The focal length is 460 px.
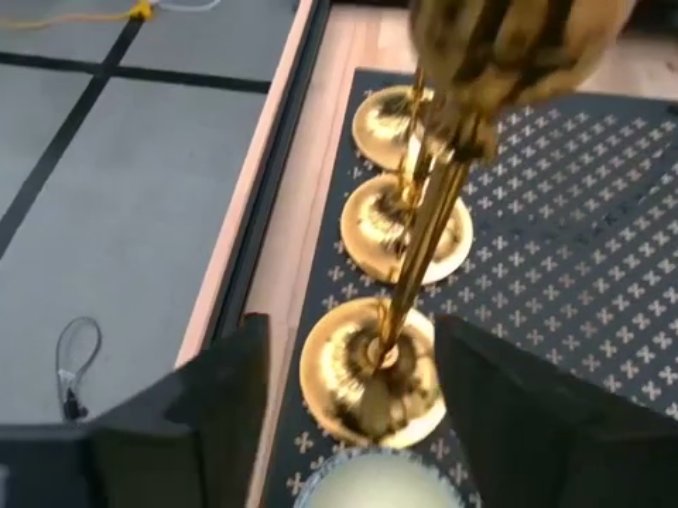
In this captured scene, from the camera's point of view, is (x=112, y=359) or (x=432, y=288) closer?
(x=432, y=288)

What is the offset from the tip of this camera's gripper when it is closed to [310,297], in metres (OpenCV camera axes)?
(-0.018, 0.001, 0.112)

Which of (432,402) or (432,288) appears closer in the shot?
(432,402)

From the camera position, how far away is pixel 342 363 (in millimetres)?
192

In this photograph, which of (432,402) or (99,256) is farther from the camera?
(99,256)

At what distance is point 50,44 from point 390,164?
7.050 feet

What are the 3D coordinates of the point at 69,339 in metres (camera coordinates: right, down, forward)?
(-0.736, 0.233, 1.202)

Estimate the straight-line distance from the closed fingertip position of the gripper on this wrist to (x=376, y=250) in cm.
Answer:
11.6

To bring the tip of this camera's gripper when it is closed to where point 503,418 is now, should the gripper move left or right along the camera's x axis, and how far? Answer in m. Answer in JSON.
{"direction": "right", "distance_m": 0.023}

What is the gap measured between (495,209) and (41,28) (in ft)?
7.569

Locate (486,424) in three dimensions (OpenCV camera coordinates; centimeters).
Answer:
(2.6, 3.0, 8.2)

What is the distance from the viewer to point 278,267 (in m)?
0.378

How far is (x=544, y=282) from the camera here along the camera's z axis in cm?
22.7

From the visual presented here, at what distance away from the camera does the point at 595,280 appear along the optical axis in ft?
0.749

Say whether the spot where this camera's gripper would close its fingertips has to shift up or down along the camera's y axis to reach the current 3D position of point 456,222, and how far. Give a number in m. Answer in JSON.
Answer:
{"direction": "up", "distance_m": 0.036}

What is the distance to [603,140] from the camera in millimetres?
271

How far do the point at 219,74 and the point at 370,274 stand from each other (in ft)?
5.685

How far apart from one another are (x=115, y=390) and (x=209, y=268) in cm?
95.7

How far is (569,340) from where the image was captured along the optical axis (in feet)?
0.700

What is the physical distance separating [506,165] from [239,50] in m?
1.793

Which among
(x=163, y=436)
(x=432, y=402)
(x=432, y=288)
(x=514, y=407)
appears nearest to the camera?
(x=163, y=436)

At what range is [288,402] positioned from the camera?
197mm

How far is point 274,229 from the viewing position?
0.395 m

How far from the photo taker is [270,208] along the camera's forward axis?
15.72 inches

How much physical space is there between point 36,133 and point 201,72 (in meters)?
0.637

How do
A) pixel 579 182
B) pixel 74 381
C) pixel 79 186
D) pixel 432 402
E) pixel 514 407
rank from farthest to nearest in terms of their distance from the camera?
pixel 79 186 → pixel 74 381 → pixel 579 182 → pixel 432 402 → pixel 514 407

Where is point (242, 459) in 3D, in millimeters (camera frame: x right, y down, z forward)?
(-17, 36, 78)
